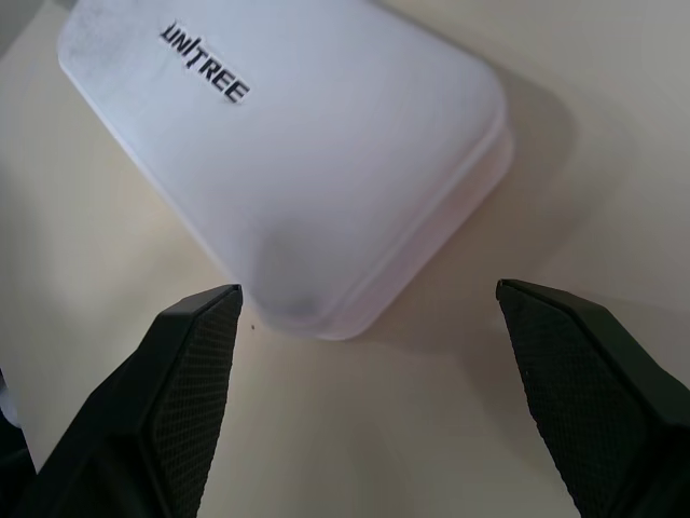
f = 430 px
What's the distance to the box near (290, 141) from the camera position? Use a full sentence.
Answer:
From the viewpoint of this photo, the box near (290, 141) is 4.5 inches away.
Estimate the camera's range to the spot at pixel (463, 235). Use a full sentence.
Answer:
From the viewpoint of this photo, the spot at pixel (463, 235) is 4.5 inches away.
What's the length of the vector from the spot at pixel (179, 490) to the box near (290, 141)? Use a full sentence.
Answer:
The spot at pixel (179, 490) and the box near (290, 141) sit about 3.4 inches from each other.
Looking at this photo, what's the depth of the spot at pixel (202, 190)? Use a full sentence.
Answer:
From the lens, the spot at pixel (202, 190) is about 5.0 inches away.
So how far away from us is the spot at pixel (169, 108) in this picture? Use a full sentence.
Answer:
The distance from the camera to the spot at pixel (169, 108) comes out to 5.6 inches.
